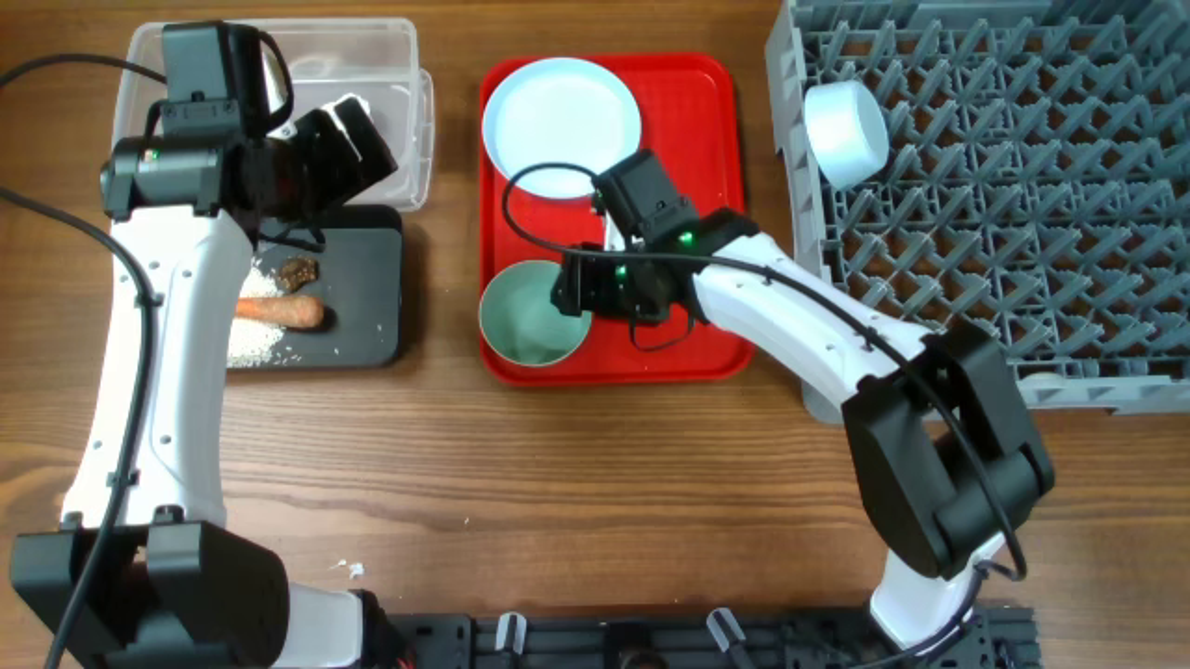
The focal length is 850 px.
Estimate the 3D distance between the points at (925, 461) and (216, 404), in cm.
38.9
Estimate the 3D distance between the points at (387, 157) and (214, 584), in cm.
37.6
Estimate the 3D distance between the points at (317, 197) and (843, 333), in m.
0.407
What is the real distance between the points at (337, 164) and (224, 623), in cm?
36.4
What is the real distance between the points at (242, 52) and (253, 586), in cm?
33.7
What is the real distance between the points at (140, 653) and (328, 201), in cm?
35.2
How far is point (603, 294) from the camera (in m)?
0.787
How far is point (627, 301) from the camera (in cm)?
77.4
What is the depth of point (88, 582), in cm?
43.3
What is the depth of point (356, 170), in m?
0.657
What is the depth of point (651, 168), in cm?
68.1
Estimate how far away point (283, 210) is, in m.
0.623
